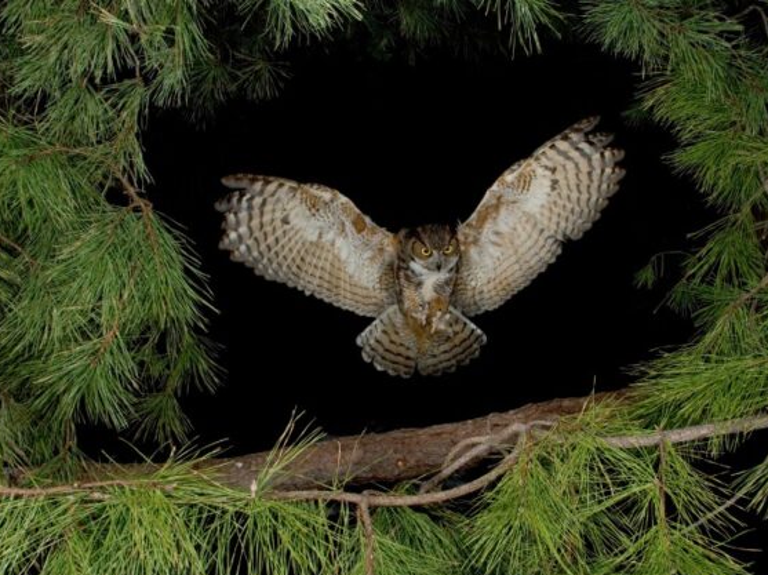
How far is it from the thick tree limb @ 390,450 over to the owl @ 426,254? Answer: 0.54 metres
Guess how far the owl @ 426,254 is from the lens. Answer: 4.27 metres
quick q: the point at 535,490 farther from cam than the point at 432,270? Write 1 for yes and 0 for no. Answer: 0
